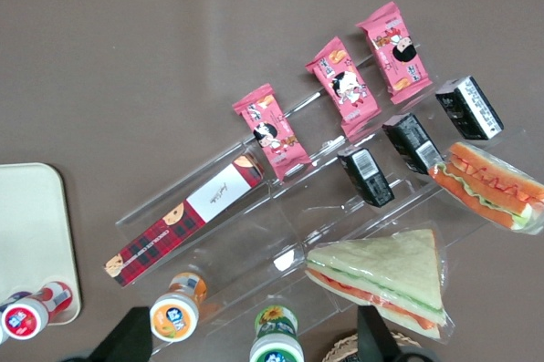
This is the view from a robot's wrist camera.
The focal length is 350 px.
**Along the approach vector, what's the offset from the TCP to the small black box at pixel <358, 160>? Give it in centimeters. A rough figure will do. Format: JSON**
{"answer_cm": 26}

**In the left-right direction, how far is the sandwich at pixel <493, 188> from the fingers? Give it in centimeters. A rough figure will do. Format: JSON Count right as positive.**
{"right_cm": 21}

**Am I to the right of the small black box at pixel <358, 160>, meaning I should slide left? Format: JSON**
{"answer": false}

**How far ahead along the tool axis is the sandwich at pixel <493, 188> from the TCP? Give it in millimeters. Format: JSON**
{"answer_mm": 178}

